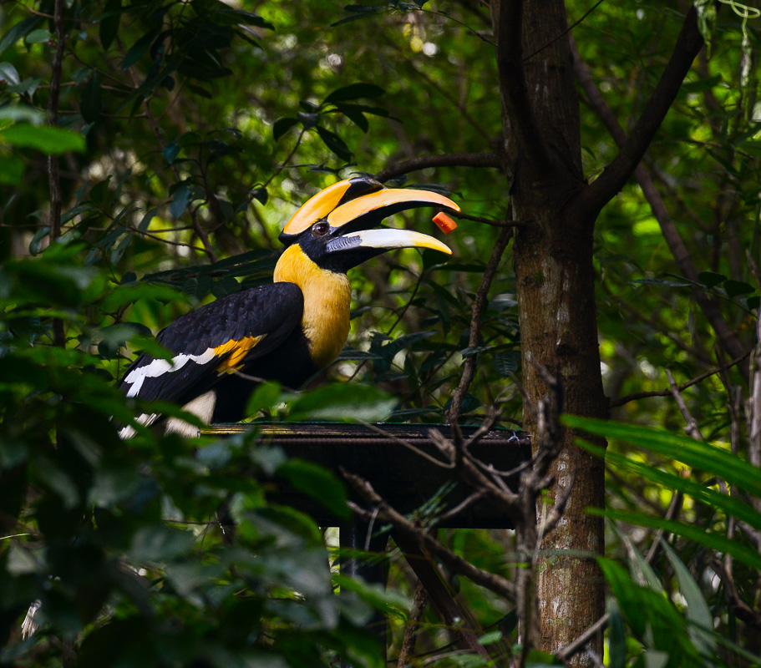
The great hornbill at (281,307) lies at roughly 238.6 cm from the camera.
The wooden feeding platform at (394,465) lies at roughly 195.5 cm from the camera.
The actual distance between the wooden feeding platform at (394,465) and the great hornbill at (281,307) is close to 55.1 cm.
